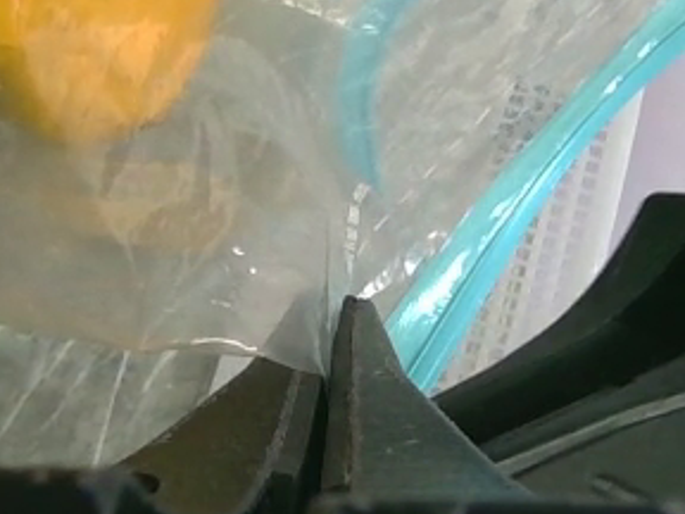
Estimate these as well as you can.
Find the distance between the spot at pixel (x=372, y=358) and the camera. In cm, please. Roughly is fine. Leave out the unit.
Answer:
11
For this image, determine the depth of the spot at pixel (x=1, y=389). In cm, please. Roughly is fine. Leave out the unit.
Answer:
29
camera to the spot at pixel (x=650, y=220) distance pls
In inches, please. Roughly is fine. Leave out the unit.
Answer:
9
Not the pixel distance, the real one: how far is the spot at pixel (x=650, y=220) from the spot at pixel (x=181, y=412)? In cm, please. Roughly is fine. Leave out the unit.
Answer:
22
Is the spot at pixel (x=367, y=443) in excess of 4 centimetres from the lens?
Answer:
Yes
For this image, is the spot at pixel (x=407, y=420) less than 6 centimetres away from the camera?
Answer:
No
